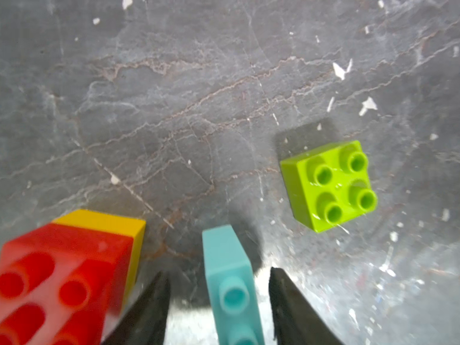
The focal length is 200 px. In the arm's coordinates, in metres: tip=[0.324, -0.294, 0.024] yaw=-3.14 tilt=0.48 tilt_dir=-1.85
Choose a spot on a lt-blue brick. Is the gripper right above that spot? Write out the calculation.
Lt-blue brick: pixel (225, 247)
Spot straight below the gripper: (220, 283)
Error right in the picture ~ 0.001 m
Error up in the picture ~ 0.022 m
Picture right, in the arm's axes = (cos(yaw), sin(yaw)) = (cos(-3.14), sin(-3.14)) = (-1.000, -0.002)
Picture up, in the arm's axes = (-sin(yaw), cos(yaw)) = (0.002, -1.000)
Move = error right * picture right + error up * picture up = 0.001 * (-1.000, -0.002) + 0.022 * (0.002, -1.000) = (-0.001, -0.022) m
Target = tip + move = (0.324, -0.294) + (-0.001, -0.022) = (0.323, -0.316) m
Length of the move = sqrt((-0.001)**2 + (-0.022)**2) = 0.022 m
Lined up (within 0.02 m)? 0.022 >= 0.02, so no
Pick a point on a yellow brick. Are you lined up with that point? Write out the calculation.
Yellow brick: pixel (108, 221)
Spot straight below the gripper: (220, 283)
Error right in the picture ~ -0.049 m
Error up in the picture ~ 0.030 m
Picture right, in the arm's axes = (cos(yaw), sin(yaw)) = (cos(-3.14), sin(-3.14)) = (-1.000, -0.002)
Picture up, in the arm's axes = (-sin(yaw), cos(yaw)) = (0.002, -1.000)
Move = error right * picture right + error up * picture up = -0.049 * (-1.000, -0.002) + 0.030 * (0.002, -1.000) = (0.049, -0.030) m
Target = tip + move = (0.324, -0.294) + (0.049, -0.030) = (0.373, -0.324) m
Length of the move = sqrt(0.049**2 + (-0.030)**2) = 0.057 m
Lined up (within 0.02 m)? 0.057 >= 0.02, so no
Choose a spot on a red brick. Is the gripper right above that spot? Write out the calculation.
Red brick: pixel (58, 287)
Spot straight below the gripper: (220, 283)
Error right in the picture ~ -0.049 m
Error up in the picture ~ 0.021 m (as if seen from straight overhead; perspective puts the point's pixel below the landing spot)
Picture right, in the arm's axes = (cos(yaw), sin(yaw)) = (cos(-3.14), sin(-3.14)) = (-1.000, -0.002)
Picture up, in the arm's axes = (-sin(yaw), cos(yaw)) = (0.002, -1.000)
Move = error right * picture right + error up * picture up = -0.049 * (-1.000, -0.002) + 0.021 * (0.002, -1.000) = (0.049, -0.021) m
Target = tip + move = (0.324, -0.294) + (0.049, -0.021) = (0.373, -0.315) m
Length of the move = sqrt(0.049**2 + (-0.021)**2) = 0.053 m
Lined up (within 0.02 m)? 0.053 >= 0.02, so no
